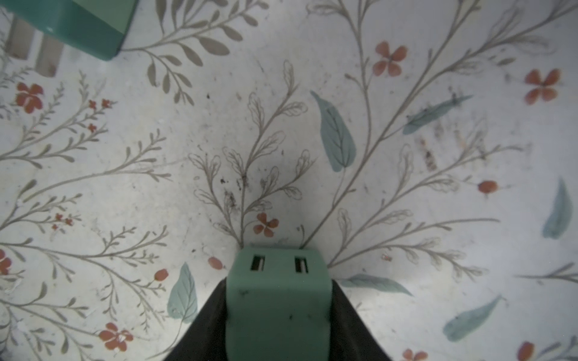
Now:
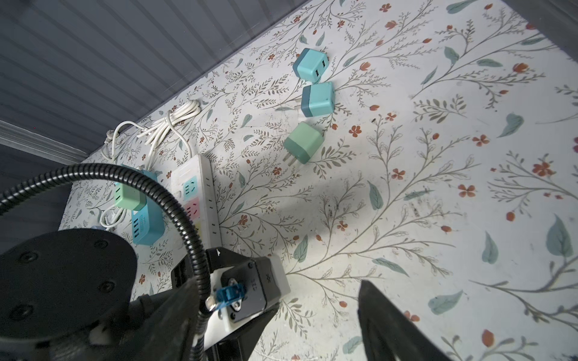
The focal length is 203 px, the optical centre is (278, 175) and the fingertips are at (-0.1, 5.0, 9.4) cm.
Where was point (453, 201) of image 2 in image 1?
[509, 119]
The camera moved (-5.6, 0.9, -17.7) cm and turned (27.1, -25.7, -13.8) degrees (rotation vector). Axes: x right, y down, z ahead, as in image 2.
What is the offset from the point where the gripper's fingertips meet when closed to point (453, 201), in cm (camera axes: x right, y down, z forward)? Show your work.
Match in image 1: (509, 119)
Lens distortion: small
Without the rotation = (509, 119) rotated by (-27.1, 25.7, 13.8) degrees = (1072, 387)
Parallax in x = 1072 − 453 = 619 px
Pixels from centre = 1072 − 278 = 794 px
Depth = (focal length × move right − pixels from centre × move ahead) ÷ parallax = (203 × (-5.6) − 794 × (-17.7)) ÷ 619 = (-1136.8 − (-14053.8)) ÷ 619 = 12917 ÷ 619 = 20.9 cm
Right of the camera ≈ 18.1 cm
Down from the camera ≈ 2.5 cm
From the fingertips = (right, down, depth) − fingertips = (18.1, 2.5, 20.9) − (-0.1, 5.0, 9.4) = (18.2, -2.5, 11.5) cm
Between the fingers? no
